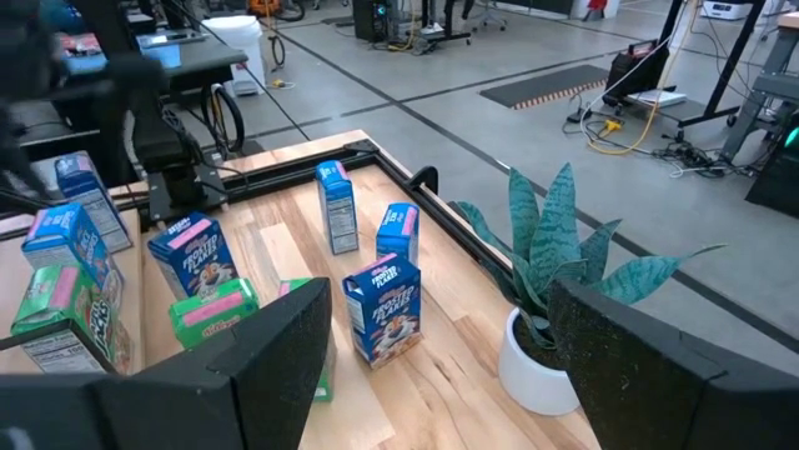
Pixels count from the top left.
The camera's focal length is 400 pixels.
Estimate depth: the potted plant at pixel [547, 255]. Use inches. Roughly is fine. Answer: ~16 inches
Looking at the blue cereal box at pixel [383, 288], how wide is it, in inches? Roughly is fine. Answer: ~3 inches
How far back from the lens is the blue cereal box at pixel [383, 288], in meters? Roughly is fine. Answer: ~0.41 meters
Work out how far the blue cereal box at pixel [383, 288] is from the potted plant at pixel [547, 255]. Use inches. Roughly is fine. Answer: ~7 inches
